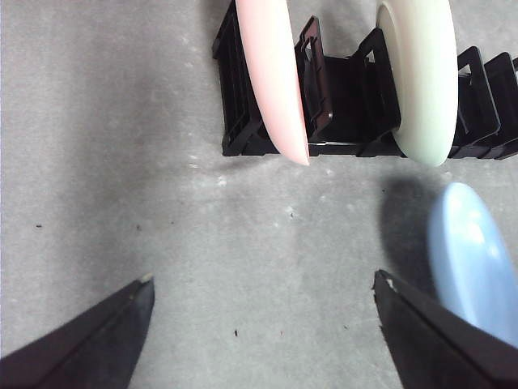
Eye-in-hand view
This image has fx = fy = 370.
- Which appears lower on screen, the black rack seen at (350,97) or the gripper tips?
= the gripper tips
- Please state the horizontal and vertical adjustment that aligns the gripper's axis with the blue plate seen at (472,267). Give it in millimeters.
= right: 208 and down: 128
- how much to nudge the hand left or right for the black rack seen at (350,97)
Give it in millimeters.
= right: 96
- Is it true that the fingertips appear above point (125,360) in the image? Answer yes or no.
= yes
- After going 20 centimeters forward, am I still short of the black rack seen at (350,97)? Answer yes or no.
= yes
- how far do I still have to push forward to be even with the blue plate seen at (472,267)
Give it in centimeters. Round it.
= 22
